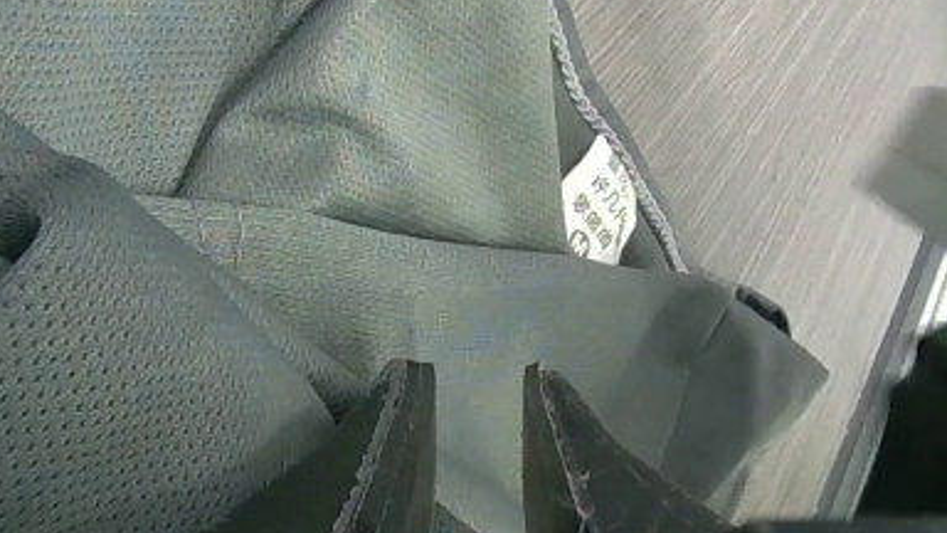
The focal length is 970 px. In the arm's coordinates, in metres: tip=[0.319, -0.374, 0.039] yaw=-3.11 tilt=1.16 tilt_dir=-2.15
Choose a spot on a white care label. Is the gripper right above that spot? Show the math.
White care label: pixel (600, 191)
Where the gripper would land: (353, 374)
Offset right in the image ≈ 0.074 m
Offset up in the image ≈ 0.034 m
Image right, in the arm's axes = (cos(yaw), sin(yaw)) = (cos(-3.11), sin(-3.11)) = (-1.000, -0.032)
Image up, in the arm's axes = (-sin(yaw), cos(yaw)) = (0.032, -1.000)
Move = offset right · image right + offset up · image up = 0.074 · (-1.000, -0.032) + 0.034 · (0.032, -1.000) = (-0.073, -0.036) m
Goal = tip + move = (0.319, -0.374) + (-0.073, -0.036) = (0.246, -0.410) m
Length of the move = √((-0.073)² + (-0.036)²) = 0.081 m
Lined up (within 0.02 m)? 0.081 ≥ 0.02, so no
